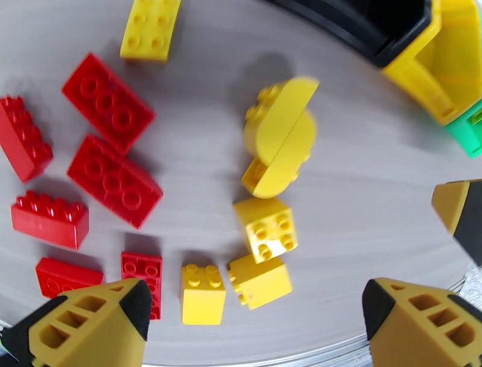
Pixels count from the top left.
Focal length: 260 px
Query: Would the fingertips overshoot the yellow brick near <258, 283> if the gripper advanced 3 centimetres?
Result: No
Query: Is moving the gripper left a move toward the yellow lego near <203, 290>?
Result: Yes
Query: Locate the yellow brick near <258, 283> first; is the yellow bin near <439, 69> on its left or right side in the image?
Result: Right
Query: Moving the yellow lego near <203, 290> toward the yellow bin near <439, 69>: up or down, as seen in the picture?
Result: Up
Query: To drag the yellow bin near <439, 69> across to the yellow brick near <258, 283>, does it go up or down in the image?
Result: Down
